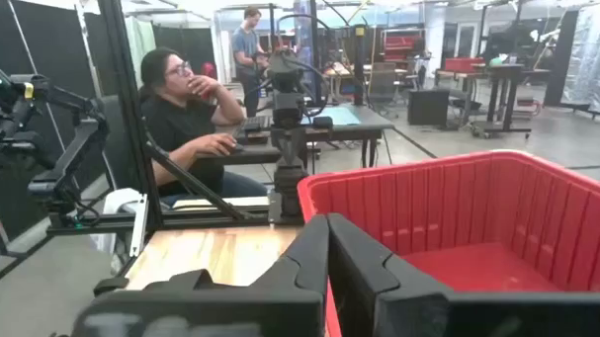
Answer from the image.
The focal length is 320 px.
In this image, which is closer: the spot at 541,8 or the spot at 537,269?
spot at 537,269

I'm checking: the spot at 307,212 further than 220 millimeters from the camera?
Yes

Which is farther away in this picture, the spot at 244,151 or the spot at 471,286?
spot at 244,151

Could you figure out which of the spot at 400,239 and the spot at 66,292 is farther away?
spot at 66,292

